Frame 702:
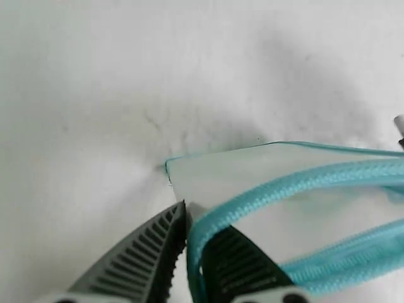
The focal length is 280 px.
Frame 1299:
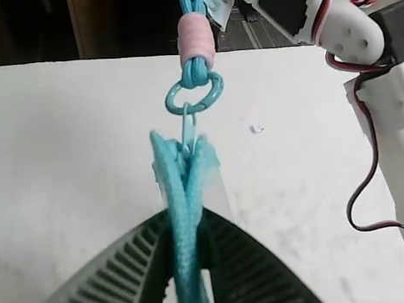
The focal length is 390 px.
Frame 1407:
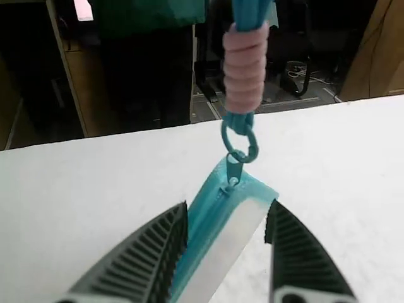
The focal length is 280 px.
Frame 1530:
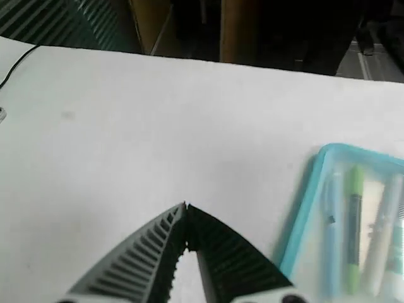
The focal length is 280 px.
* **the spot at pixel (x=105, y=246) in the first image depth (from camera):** 11.1 inches
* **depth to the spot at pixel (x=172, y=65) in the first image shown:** 12.6 inches
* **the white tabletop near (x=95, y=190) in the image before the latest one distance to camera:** 16.5 inches
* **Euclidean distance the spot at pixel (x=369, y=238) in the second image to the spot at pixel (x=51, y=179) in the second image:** 13.6 inches
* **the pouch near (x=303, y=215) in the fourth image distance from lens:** 11.5 inches
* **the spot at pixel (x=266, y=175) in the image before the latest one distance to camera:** 17.8 inches
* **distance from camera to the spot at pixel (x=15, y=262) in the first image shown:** 10.9 inches
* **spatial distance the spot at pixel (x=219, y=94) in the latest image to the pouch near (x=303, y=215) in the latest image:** 7.8 inches
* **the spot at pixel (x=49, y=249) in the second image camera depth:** 14.9 inches
